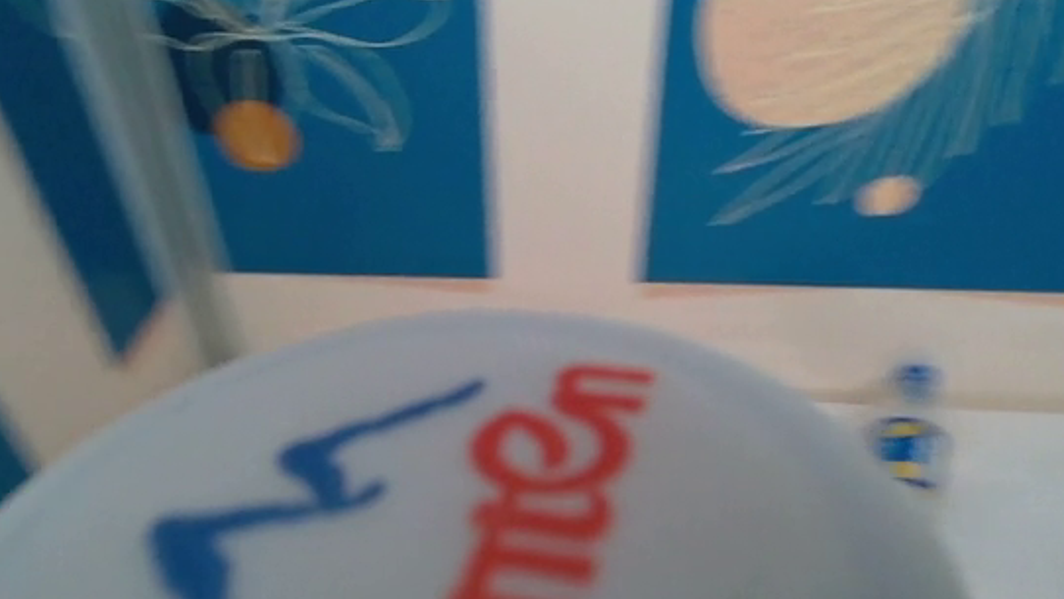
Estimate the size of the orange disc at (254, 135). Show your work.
Real size ≈ 6.8 cm
Edge pixels: (216, 135), (299, 135)
Size in pixels = 299 − 216 = 83 px
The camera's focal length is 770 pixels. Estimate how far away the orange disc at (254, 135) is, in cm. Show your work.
Distance = focal length × real size ÷ size in pixels = 770 × 6.8 ÷ 83 = 63.1 cm
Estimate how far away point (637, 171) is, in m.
0.61
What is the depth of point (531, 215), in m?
0.64
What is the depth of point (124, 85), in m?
0.57
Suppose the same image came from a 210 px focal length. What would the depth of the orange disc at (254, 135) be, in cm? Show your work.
Distance = focal length × real size ÷ size in pixels = 210 × 6.8 ÷ 83 = 17.2 cm
